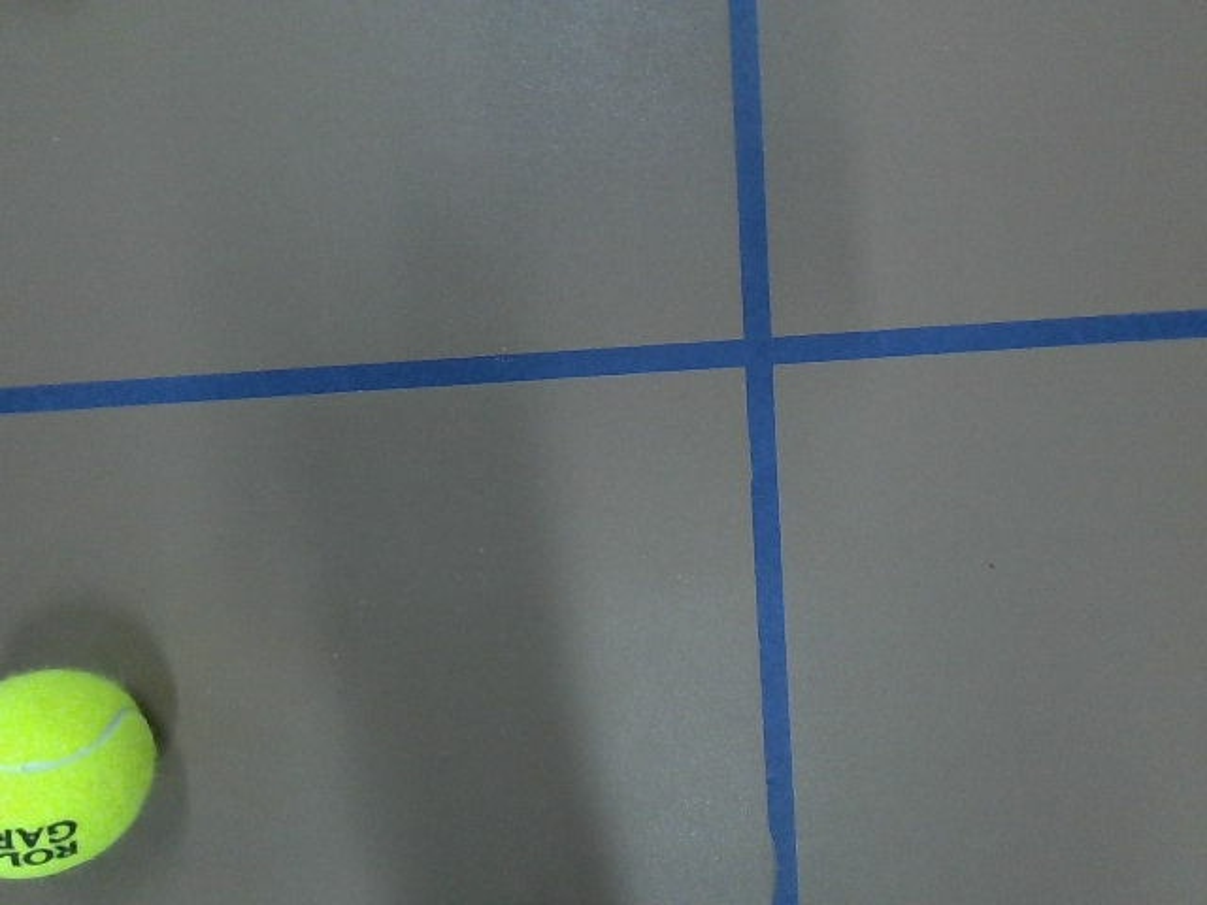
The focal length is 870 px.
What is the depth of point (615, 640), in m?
0.332
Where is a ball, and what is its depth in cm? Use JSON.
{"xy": [78, 743], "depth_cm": 28.9}
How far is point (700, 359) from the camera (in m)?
0.324
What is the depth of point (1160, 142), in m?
0.313
